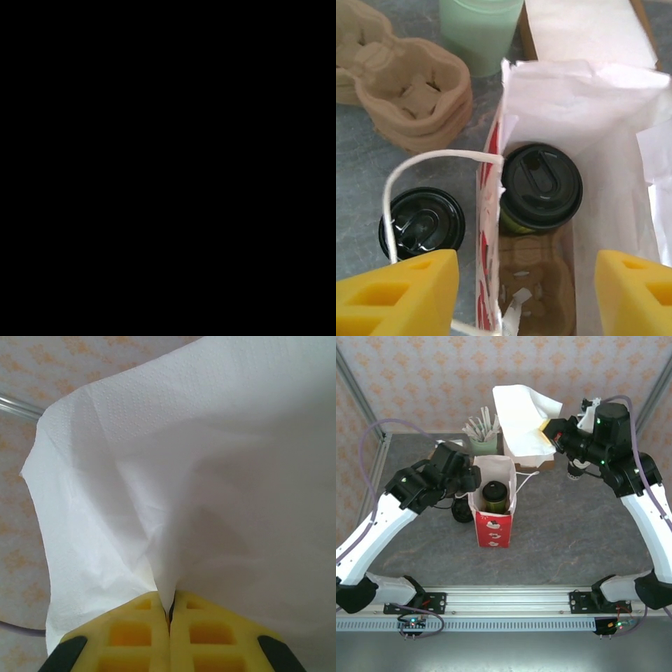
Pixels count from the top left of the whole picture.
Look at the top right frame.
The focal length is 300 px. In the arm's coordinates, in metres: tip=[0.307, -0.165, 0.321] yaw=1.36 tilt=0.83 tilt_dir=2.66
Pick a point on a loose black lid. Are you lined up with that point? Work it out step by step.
Loose black lid: at (423, 223)
Where the gripper would land, going straight down: (497, 263)
Gap right in the picture: about -0.049 m
Gap up in the picture: about 0.041 m
Picture right, in the arm's axes = (cos(yaw), sin(yaw)) = (cos(1.36), sin(1.36)) = (0.209, 0.978)
Picture up, in the arm's axes = (-sin(yaw), cos(yaw)) = (-0.978, 0.209)
Move = gap right * picture right + gap up * picture up = -0.049 * (0.209, 0.978) + 0.041 * (-0.978, 0.209) = (-0.050, -0.039) m
Target = tip + move = (0.307, -0.165) + (-0.050, -0.039) = (0.257, -0.204) m
Length of the move = sqrt((-0.050)^2 + (-0.039)^2) = 0.063 m
Lined up (within 0.02 m)? 0.063 >= 0.02, so no
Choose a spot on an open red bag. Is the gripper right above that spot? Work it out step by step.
Open red bag: at (618, 144)
Where the gripper would land, going straight down: (497, 263)
Gap right in the picture: about 0.116 m
Gap up in the picture: about 0.095 m
Picture right, in the arm's axes = (cos(yaw), sin(yaw)) = (cos(1.36), sin(1.36)) = (0.209, 0.978)
Picture up, in the arm's axes = (-sin(yaw), cos(yaw)) = (-0.978, 0.209)
Move = gap right * picture right + gap up * picture up = 0.116 * (0.209, 0.978) + 0.095 * (-0.978, 0.209) = (-0.069, 0.133) m
Target = tip + move = (0.307, -0.165) + (-0.069, 0.133) = (0.238, -0.032) m
Length of the move = sqrt((-0.069)^2 + 0.133^2) = 0.150 m
Lined up (within 0.02 m)? 0.150 >= 0.02, so no
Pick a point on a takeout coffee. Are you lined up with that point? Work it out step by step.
Takeout coffee: at (541, 186)
Where the gripper would land, going straight down: (497, 263)
Gap right in the picture: about 0.064 m
Gap up in the picture: about 0.069 m
Picture right, in the arm's axes = (cos(yaw), sin(yaw)) = (cos(1.36), sin(1.36)) = (0.209, 0.978)
Picture up, in the arm's axes = (-sin(yaw), cos(yaw)) = (-0.978, 0.209)
Move = gap right * picture right + gap up * picture up = 0.064 * (0.209, 0.978) + 0.069 * (-0.978, 0.209) = (-0.054, 0.077) m
Target = tip + move = (0.307, -0.165) + (-0.054, 0.077) = (0.253, -0.088) m
Length of the move = sqrt((-0.054)^2 + 0.077^2) = 0.094 m
Lined up (within 0.02 m)? 0.094 >= 0.02, so no
